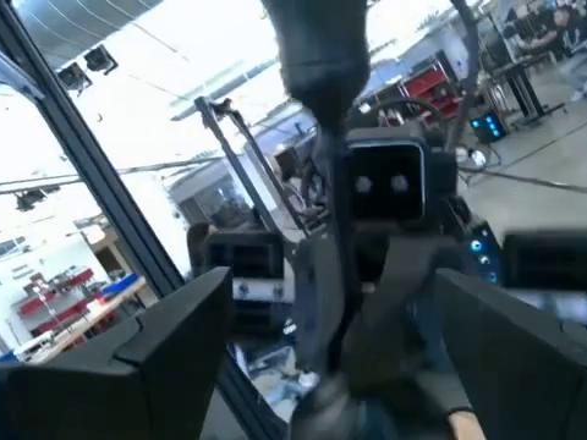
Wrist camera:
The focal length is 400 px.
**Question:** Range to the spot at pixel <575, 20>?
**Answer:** ~15.6 feet

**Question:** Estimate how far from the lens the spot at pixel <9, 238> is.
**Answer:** ~13.8 feet

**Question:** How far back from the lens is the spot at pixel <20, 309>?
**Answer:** ~13.2 feet

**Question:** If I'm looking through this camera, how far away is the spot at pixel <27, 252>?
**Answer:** ~14.0 feet

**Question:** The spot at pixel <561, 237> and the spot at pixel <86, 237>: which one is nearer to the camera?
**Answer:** the spot at pixel <561, 237>

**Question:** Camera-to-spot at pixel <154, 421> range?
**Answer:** ~0.2 feet

